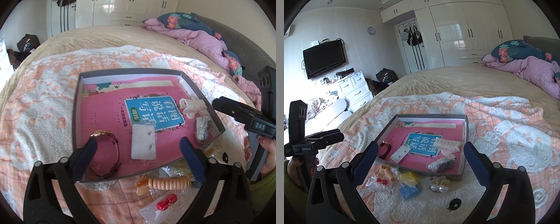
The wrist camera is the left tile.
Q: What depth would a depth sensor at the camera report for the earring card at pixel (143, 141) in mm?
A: 171
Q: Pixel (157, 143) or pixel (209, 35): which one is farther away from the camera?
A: pixel (209, 35)
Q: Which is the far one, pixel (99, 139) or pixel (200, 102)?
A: pixel (200, 102)
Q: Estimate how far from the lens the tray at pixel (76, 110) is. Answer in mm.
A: 165
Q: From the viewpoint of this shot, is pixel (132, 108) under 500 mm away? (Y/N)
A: Y
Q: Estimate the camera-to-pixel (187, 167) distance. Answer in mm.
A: 142
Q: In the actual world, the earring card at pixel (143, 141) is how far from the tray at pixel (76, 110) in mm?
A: 129
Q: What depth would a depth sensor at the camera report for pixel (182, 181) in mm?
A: 117
